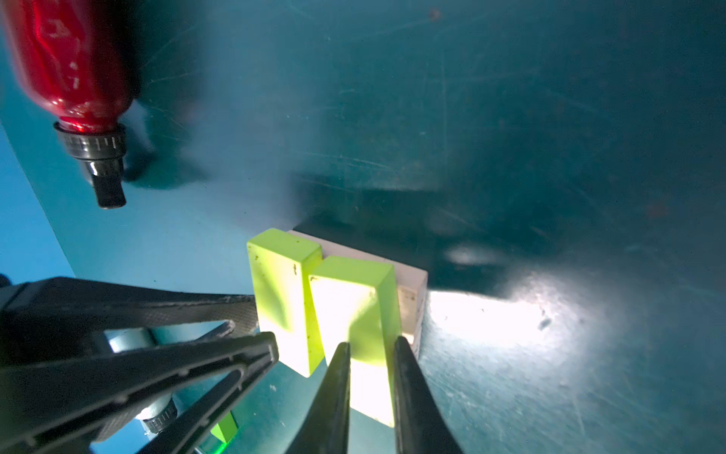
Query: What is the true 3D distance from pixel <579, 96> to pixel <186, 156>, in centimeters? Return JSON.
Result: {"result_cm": 19.6}
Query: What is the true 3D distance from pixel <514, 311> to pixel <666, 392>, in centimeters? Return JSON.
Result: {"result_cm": 4.4}
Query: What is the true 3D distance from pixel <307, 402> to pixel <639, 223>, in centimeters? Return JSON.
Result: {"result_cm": 21.1}
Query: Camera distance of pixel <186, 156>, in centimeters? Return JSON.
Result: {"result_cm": 16.3}
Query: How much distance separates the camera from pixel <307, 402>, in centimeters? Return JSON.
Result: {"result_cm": 18.7}
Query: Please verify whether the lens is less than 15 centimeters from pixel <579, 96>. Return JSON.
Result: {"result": true}
